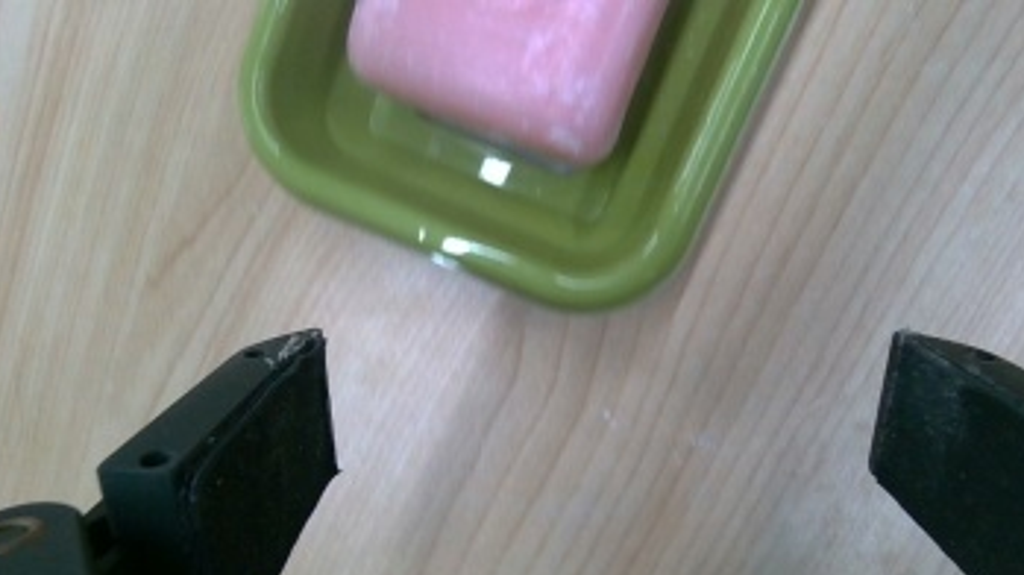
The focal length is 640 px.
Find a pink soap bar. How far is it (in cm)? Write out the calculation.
Position in the image: (517, 68)
Endpoints: (371, 83), (635, 83)
Size in pixels = 635 - 371 = 264 px
Physical size ~ 4.8 cm
Depth = focal length * physical size / size in pixels = 640 * 4.8 / 264 = 11.6 cm
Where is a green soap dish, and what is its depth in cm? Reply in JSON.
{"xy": [576, 236], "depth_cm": 13.7}
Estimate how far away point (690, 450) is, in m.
0.158
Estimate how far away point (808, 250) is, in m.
0.147
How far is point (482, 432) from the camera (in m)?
0.164
